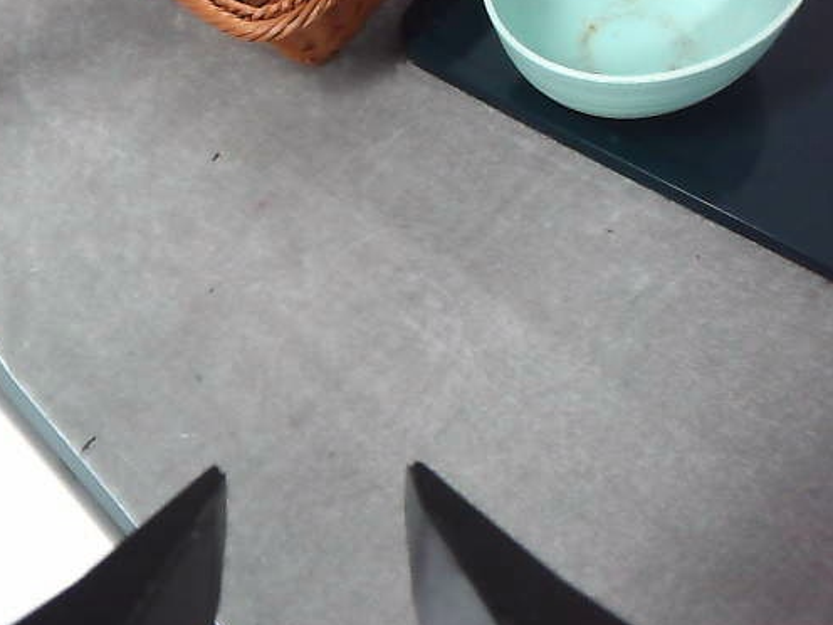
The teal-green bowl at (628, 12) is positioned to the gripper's right.
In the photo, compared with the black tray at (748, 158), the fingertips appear lower.
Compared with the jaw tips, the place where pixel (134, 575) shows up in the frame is lower.
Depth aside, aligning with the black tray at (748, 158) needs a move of 0.174 m to the right and 0.018 m up.
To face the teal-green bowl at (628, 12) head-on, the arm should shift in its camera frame up.
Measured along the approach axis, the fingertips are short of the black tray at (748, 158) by 0.201 m.
